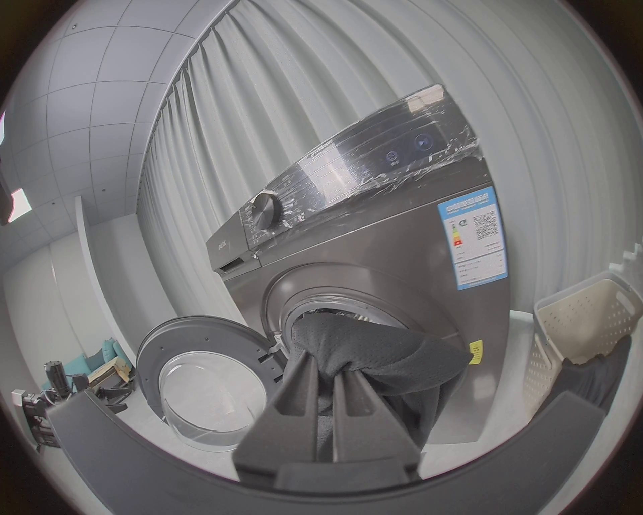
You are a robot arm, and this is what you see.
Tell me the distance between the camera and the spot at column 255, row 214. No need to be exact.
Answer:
28 centimetres
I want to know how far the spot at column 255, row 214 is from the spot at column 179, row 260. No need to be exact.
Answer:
234 centimetres
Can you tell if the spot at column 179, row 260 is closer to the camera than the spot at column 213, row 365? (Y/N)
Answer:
N
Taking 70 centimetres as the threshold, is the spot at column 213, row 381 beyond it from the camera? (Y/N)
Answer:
N
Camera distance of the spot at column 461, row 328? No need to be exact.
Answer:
20 centimetres
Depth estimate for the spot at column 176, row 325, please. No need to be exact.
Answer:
33 centimetres
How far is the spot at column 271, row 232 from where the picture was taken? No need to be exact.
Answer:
28 centimetres
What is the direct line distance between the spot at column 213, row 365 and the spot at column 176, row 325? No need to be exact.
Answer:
14 centimetres
